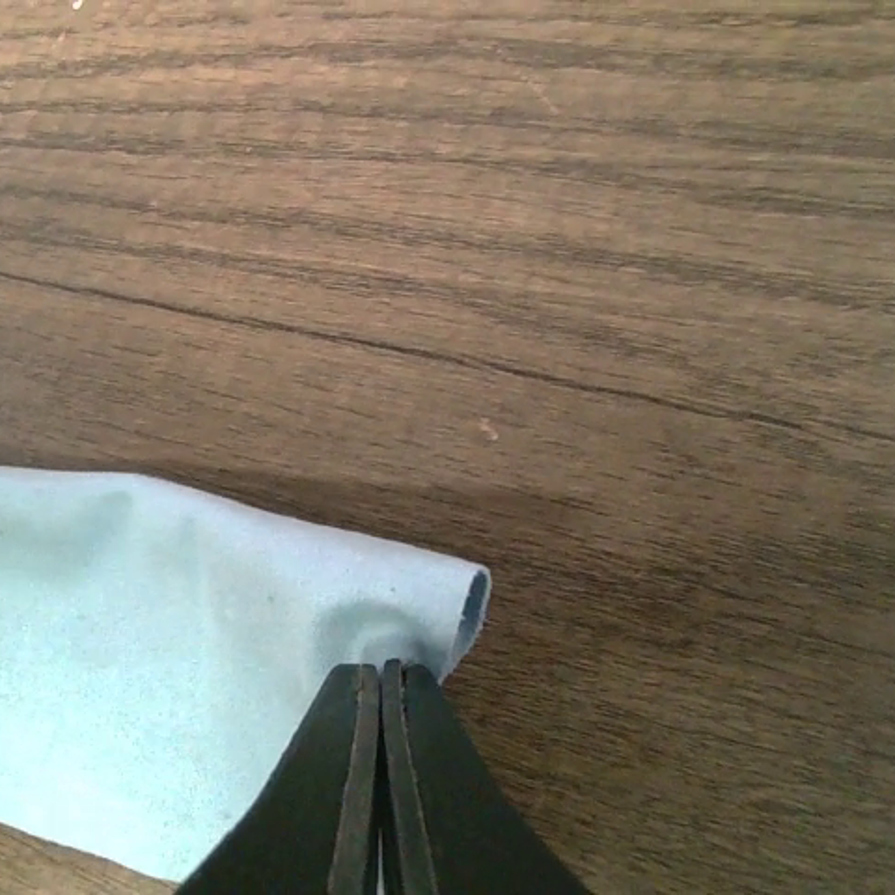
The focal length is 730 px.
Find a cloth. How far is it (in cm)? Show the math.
Position in the image: (96, 653)
Edges: (70, 844), (166, 482)
Span in the image = sqrt((166 - 70)^2 + (844 - 482)^2) = 375 px
Physical span ≈ 6.8 cm
Depth = focal length * physical span / span in the image = 730 * 6.8 / 375 = 13.2 cm
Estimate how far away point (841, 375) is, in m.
0.11
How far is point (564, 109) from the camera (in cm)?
13.0
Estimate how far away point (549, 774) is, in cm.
11.1
